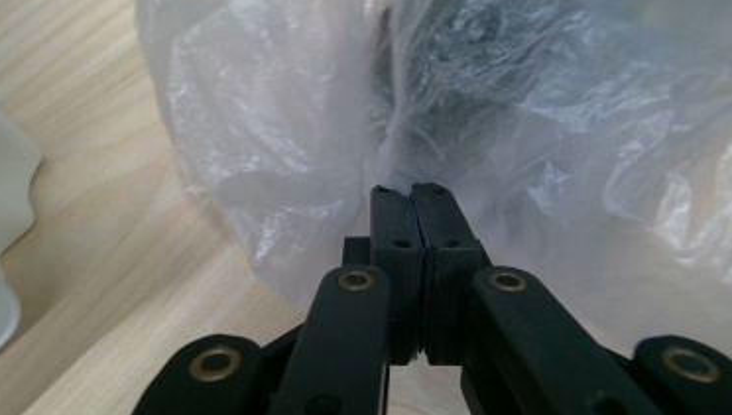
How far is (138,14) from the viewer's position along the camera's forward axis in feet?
0.52

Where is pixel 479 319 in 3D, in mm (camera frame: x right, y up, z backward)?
(19, -19, -71)

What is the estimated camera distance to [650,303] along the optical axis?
0.13m

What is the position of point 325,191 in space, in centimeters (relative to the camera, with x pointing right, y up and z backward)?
(-1.1, 0.4, -12.2)

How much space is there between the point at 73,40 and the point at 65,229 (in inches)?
2.72

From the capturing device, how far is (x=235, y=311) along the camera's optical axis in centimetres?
13.6

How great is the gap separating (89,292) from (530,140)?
14.9cm

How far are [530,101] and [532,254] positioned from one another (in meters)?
0.05

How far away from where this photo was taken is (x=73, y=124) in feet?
0.48

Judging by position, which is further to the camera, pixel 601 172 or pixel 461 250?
pixel 601 172

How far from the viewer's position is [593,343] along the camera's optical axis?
59 mm

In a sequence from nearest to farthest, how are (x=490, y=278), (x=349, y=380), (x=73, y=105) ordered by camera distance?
(x=349, y=380)
(x=490, y=278)
(x=73, y=105)

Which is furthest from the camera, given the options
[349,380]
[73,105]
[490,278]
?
[73,105]

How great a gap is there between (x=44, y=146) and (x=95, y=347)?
2.70 inches

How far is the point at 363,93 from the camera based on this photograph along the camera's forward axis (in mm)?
128

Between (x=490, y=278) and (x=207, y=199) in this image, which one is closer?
(x=490, y=278)

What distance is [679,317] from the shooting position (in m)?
0.13

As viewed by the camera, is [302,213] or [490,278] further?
[302,213]

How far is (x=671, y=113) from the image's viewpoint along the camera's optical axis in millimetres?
151

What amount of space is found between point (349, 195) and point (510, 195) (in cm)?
5.3

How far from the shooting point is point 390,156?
4.82 inches

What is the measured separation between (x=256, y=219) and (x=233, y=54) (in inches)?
2.10

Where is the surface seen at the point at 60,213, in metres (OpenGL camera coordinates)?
(-0.098, -0.002, -0.138)
